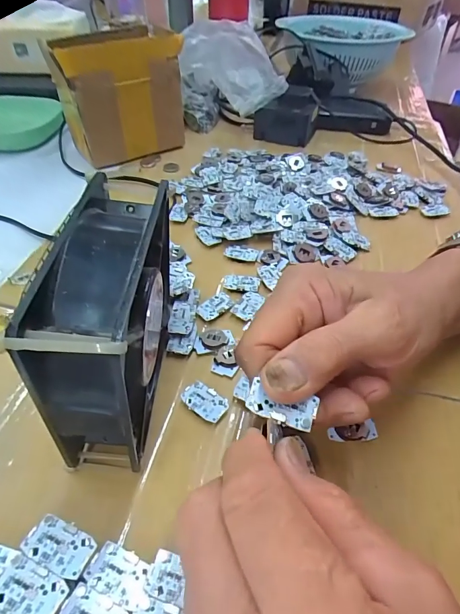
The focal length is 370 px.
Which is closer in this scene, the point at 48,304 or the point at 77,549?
the point at 48,304

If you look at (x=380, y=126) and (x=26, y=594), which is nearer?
(x=26, y=594)

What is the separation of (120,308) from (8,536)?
142 mm

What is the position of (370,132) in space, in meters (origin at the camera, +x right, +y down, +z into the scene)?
(0.205, -0.255, 0.549)

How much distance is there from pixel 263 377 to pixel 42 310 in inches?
3.64

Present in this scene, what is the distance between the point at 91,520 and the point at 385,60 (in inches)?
29.91

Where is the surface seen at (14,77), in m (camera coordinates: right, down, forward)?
(-0.318, -0.338, 0.552)

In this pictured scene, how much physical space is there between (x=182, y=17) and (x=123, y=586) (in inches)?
28.10

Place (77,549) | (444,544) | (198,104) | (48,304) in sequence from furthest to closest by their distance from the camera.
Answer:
(198,104), (444,544), (77,549), (48,304)

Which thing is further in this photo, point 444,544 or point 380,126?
point 380,126

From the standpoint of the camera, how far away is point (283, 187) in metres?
0.396

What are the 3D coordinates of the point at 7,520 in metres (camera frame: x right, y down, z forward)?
(-0.118, 0.112, 0.198)

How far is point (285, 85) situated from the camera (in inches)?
19.92

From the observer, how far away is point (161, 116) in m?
0.455

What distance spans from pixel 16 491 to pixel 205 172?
35.4 centimetres

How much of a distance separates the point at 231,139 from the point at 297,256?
31.1 centimetres

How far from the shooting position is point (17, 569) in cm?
15.8

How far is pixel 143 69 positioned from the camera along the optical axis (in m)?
0.419

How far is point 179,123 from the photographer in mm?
477

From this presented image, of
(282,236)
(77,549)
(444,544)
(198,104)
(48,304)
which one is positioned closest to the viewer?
(48,304)

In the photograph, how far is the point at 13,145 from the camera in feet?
1.590

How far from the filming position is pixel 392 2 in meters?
0.934

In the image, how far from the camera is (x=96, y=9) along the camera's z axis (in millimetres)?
708
